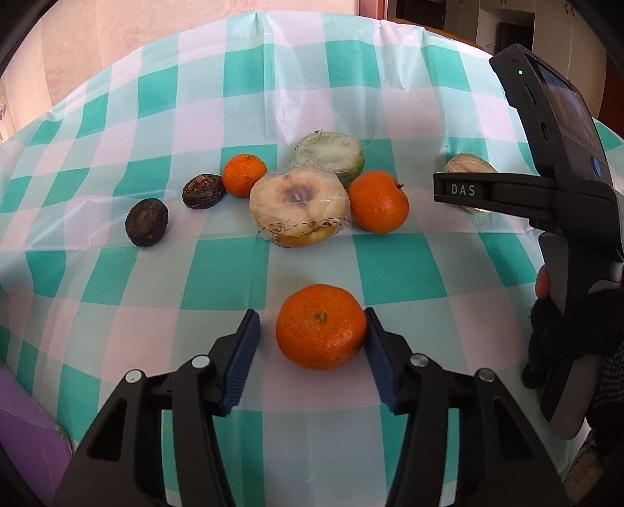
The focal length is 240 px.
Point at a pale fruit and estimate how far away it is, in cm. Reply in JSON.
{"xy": [300, 206], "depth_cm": 14.2}
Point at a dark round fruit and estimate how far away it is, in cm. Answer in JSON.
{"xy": [148, 217], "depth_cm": 15.5}
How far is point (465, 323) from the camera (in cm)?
12.3
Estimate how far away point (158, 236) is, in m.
0.16
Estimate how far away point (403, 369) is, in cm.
7.1
